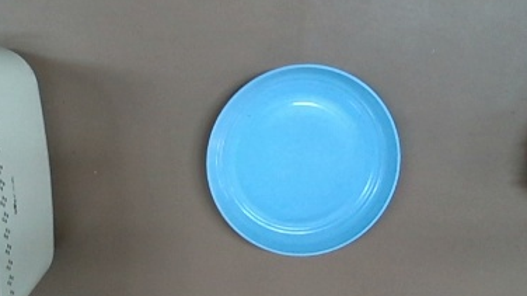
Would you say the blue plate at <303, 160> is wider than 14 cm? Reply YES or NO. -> YES
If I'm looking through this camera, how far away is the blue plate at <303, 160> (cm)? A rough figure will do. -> The camera is 57 cm from the blue plate at <303, 160>.
